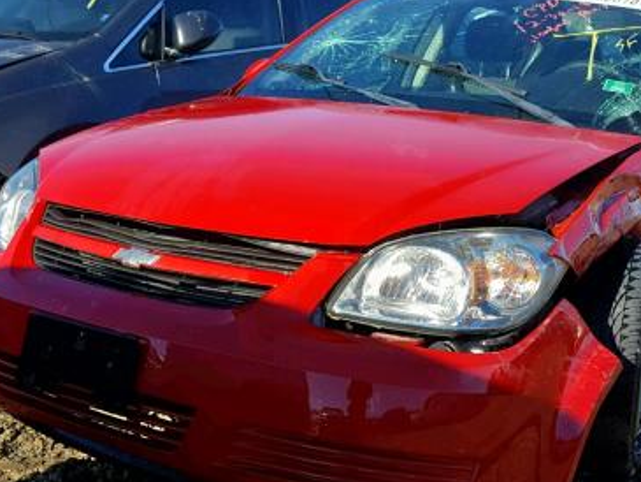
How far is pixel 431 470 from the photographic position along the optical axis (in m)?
2.03

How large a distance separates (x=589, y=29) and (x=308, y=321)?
1.75 m

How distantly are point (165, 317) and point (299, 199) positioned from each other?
1.28 ft

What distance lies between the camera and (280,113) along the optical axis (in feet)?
9.93

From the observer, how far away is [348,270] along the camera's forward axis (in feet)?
7.09

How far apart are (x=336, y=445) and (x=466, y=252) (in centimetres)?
49

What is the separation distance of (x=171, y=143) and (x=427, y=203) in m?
0.81

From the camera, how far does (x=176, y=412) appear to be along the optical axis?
2191mm

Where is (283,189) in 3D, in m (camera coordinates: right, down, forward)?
(-0.08, -0.12, 2.35)

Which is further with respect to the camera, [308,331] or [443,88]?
[443,88]

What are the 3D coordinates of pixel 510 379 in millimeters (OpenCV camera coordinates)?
(382, 278, 2041)

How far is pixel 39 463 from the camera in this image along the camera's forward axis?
3120 millimetres

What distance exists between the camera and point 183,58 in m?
4.82

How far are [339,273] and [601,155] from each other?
2.77 ft

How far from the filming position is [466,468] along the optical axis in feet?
6.66

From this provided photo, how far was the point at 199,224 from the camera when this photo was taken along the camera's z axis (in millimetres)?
2315

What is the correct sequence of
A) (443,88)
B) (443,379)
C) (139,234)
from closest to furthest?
(443,379) → (139,234) → (443,88)

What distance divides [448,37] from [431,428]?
1902 mm

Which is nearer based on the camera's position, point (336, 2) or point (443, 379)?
point (443, 379)

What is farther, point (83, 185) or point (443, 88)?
point (443, 88)

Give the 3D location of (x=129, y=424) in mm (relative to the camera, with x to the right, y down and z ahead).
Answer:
(-415, 399, 2273)

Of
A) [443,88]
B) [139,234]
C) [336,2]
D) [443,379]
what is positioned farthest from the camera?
[336,2]

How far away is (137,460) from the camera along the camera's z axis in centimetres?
229
